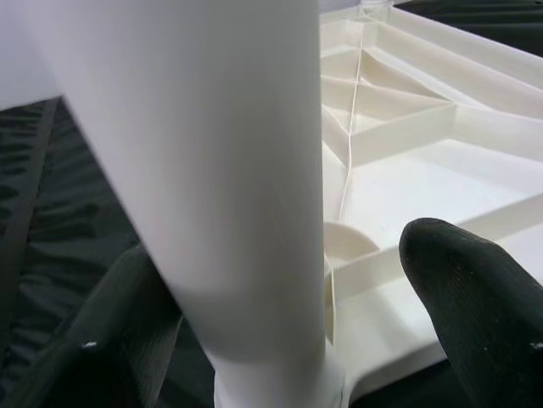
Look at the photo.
range to the surface at (13, 148) (centimeters): 40
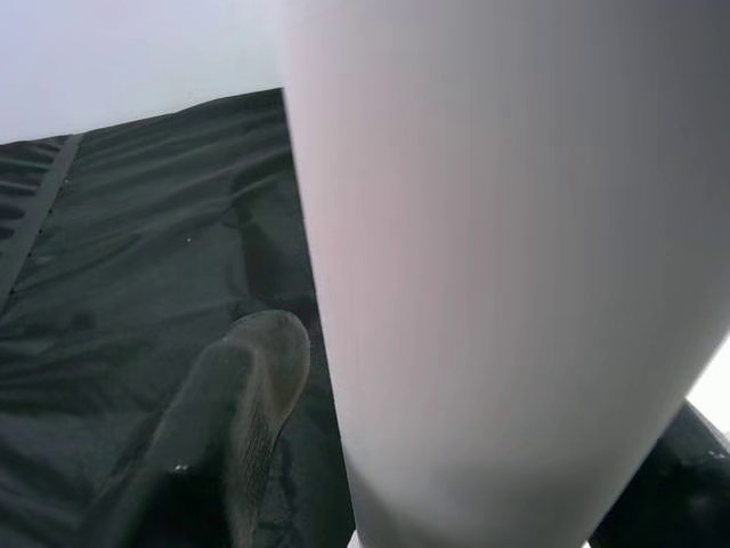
range to the surface at (629, 222) (centimeters): 5
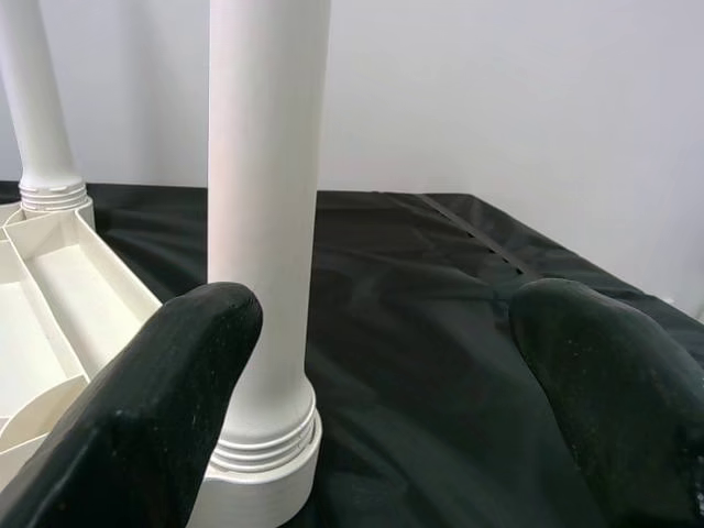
range to the surface at (99, 268) (centimeters): 36
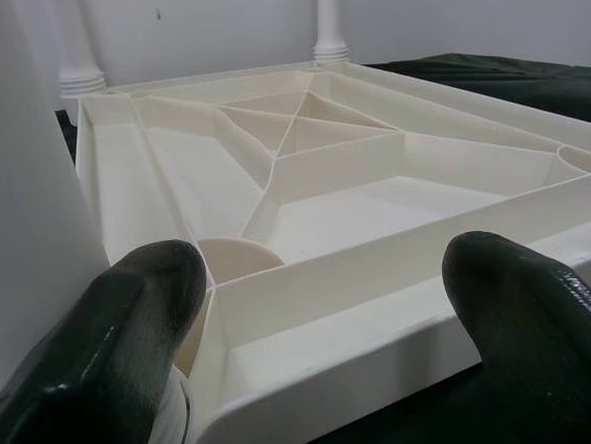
range to the surface at (495, 348) (centimeters): 8
